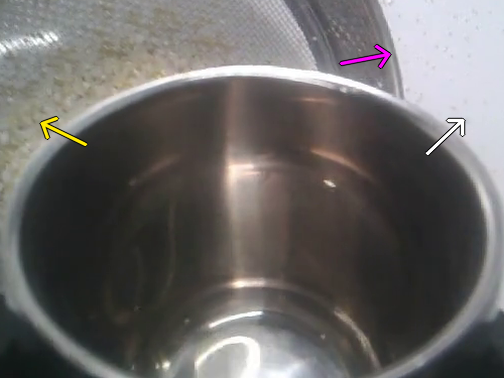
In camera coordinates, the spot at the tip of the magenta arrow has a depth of 222mm.
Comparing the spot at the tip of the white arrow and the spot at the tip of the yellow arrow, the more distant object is the spot at the tip of the white arrow.
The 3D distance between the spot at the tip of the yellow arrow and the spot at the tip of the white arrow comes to 247mm.
